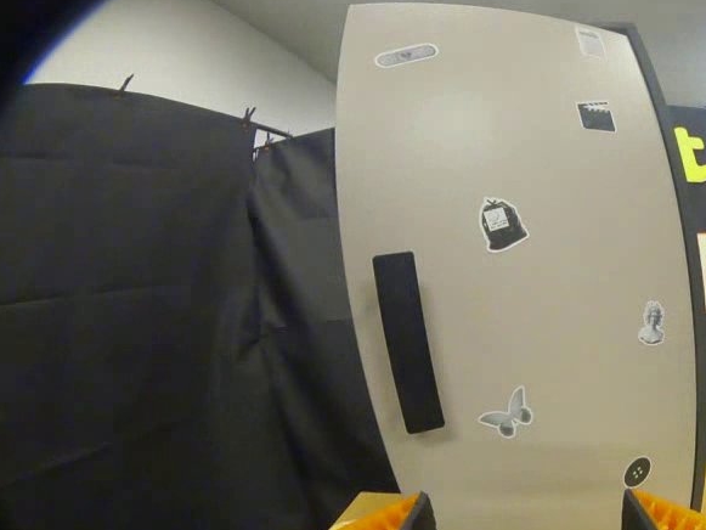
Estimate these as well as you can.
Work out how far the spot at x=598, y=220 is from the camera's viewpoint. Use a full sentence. From the lens, the spot at x=598, y=220 is about 27.8 cm away.
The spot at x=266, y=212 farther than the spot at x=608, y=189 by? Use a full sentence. In this image, the spot at x=266, y=212 is behind the spot at x=608, y=189 by roughly 91.5 cm.
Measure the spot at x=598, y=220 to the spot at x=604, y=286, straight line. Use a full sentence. A string stretched from the spot at x=598, y=220 to the spot at x=604, y=286 would measure 6.4 cm.
